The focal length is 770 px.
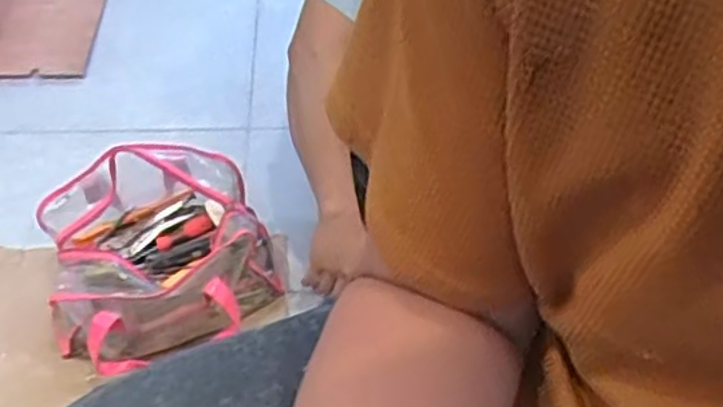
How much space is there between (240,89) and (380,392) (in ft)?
4.35

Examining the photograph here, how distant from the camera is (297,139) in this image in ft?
3.59

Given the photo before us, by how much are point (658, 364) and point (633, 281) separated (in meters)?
0.05

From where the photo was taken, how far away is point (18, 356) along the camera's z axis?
3.813 ft

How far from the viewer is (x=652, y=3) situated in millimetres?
225

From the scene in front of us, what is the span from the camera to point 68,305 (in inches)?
41.69

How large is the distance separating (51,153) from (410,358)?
1296 mm

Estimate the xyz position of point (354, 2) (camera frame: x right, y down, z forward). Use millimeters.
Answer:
(-10, -284, 1090)

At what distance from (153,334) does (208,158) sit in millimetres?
269

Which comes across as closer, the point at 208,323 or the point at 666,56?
the point at 666,56

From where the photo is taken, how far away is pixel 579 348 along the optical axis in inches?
12.94

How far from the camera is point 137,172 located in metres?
1.17

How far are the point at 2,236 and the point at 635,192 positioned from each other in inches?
56.76

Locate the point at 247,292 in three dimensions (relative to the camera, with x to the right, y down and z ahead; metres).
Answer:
(-0.178, 0.138, 1.201)

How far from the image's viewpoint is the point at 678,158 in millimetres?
241

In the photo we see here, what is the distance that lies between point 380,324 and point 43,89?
54.02 inches

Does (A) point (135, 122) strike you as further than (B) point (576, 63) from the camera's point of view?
Yes

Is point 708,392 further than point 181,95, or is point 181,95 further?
point 181,95

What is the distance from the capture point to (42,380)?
1.13 metres

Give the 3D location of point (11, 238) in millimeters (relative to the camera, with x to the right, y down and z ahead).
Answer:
(-666, 68, 1473)

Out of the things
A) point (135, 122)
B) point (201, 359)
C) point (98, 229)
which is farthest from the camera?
point (135, 122)

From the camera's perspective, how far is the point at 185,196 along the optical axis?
123.9 centimetres

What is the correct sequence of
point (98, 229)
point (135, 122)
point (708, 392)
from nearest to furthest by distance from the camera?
point (708, 392)
point (98, 229)
point (135, 122)
